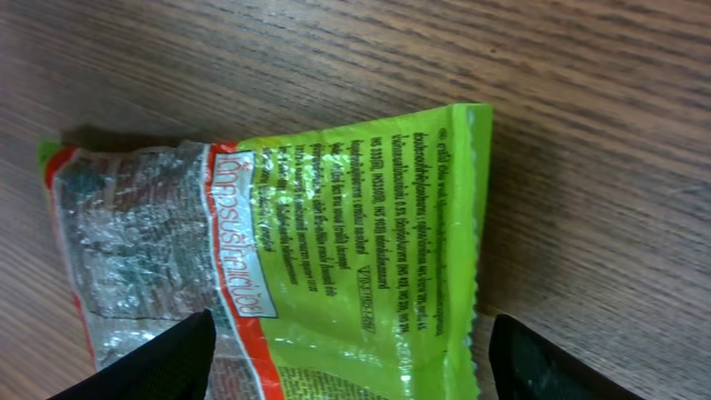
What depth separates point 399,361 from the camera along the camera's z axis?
94 millimetres

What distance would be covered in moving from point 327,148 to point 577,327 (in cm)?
8.2

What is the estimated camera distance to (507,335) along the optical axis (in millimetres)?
85

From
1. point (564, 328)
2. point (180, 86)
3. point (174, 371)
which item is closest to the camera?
point (174, 371)

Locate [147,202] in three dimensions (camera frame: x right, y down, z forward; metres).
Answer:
(-0.060, 0.001, 0.104)

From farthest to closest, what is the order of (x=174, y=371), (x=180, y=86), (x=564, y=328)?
(x=180, y=86) → (x=564, y=328) → (x=174, y=371)

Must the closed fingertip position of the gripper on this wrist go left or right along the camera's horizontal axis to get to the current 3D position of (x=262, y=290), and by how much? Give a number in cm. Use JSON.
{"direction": "left", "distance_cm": 2.4}

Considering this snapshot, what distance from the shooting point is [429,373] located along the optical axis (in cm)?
9.4

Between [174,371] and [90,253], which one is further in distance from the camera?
[90,253]

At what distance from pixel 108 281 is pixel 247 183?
0.224ft

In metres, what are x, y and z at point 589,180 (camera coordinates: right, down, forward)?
(0.058, -0.005, 0.087)

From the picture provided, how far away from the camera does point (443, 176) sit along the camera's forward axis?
0.263 feet

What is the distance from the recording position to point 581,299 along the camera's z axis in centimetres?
9.4

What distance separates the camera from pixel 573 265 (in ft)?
0.30

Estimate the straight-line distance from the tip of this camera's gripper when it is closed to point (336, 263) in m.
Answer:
0.02

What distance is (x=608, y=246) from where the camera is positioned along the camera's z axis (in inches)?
3.50

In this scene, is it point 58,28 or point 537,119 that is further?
point 58,28

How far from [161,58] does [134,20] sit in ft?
0.05

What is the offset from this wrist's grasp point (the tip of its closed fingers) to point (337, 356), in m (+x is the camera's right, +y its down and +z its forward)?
(-0.004, 0.010, 0.007)

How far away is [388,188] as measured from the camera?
0.08 meters

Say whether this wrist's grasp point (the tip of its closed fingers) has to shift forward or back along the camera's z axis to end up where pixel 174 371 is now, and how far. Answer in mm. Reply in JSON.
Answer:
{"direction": "back", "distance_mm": 20}

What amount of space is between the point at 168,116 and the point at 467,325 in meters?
0.12

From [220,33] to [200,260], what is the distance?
0.07m

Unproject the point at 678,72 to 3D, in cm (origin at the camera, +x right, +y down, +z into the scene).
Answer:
(6.9, -2.7, 7.6)

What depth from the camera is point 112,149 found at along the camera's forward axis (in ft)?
0.46

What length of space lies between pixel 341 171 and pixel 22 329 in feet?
0.75

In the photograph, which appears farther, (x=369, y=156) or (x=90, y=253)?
(x=90, y=253)
